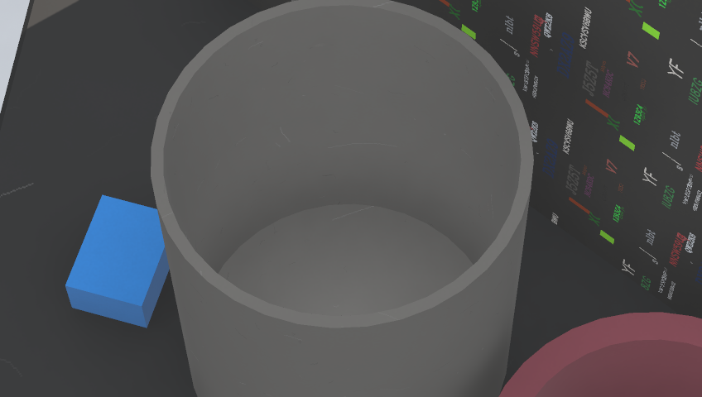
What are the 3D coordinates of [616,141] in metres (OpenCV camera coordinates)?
(0.069, -0.015, 0.532)

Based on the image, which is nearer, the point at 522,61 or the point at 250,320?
the point at 250,320

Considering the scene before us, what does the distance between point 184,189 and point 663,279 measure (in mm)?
142

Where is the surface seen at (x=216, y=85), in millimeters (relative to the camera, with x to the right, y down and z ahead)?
(-34, -28, 508)

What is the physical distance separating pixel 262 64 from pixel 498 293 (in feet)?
0.280

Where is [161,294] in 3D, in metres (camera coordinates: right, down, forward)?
(-0.055, 0.027, 0.584)

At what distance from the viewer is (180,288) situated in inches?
19.50

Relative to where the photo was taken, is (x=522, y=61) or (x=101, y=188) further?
(x=101, y=188)

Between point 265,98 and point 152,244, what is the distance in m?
0.069

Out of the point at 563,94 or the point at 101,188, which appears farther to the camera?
the point at 101,188

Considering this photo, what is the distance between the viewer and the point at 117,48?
62.4 centimetres

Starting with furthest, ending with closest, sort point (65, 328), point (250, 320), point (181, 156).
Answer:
1. point (65, 328)
2. point (181, 156)
3. point (250, 320)

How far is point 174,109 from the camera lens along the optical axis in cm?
48.8

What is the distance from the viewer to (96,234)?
577 mm

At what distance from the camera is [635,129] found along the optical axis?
20.48 inches

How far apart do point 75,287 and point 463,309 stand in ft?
0.459

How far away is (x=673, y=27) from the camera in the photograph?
0.474m

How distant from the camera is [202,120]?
0.513m

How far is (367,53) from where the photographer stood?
520 mm

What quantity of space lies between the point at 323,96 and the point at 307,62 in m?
0.018

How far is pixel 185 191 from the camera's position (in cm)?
52.2

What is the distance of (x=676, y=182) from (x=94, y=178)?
17.8cm

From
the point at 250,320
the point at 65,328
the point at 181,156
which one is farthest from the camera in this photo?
the point at 65,328
